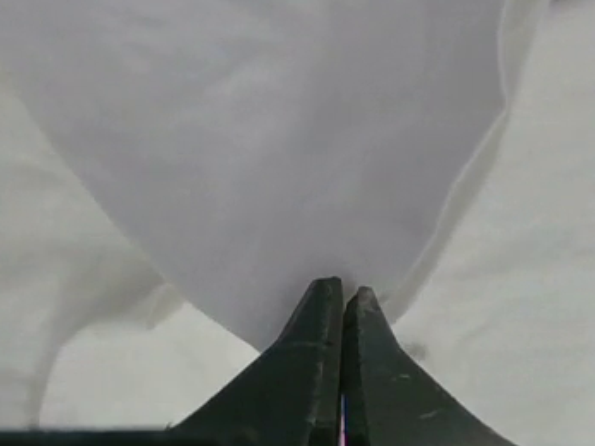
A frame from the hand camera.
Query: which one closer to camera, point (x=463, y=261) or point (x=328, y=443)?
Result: Point (x=328, y=443)
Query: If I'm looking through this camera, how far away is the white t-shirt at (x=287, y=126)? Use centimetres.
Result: 24.6 centimetres
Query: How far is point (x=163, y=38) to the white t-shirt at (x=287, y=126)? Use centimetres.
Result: 4.8 centimetres
